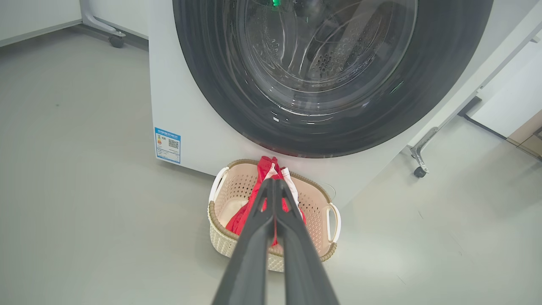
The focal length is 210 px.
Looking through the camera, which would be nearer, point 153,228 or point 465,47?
point 465,47

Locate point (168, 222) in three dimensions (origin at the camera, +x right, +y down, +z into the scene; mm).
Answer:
(-232, 136, 458)

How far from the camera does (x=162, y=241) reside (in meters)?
0.43

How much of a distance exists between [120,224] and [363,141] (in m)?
0.52

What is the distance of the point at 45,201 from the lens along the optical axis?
36.1cm

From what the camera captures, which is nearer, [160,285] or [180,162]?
[160,285]

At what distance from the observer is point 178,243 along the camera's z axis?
0.45 m

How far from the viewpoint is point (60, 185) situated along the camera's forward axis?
38.6cm

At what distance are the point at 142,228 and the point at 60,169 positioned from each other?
0.20 m

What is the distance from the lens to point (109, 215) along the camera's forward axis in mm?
406

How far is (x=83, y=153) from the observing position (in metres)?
0.44

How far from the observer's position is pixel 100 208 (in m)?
0.40

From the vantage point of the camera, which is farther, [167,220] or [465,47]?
[167,220]

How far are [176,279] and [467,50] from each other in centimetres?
63.9

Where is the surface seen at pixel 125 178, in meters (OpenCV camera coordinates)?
(-0.333, 0.038, 0.461)

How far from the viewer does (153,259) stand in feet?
1.32

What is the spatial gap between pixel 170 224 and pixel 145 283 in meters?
0.12

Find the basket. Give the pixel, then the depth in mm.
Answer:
(219, 241), 405 mm
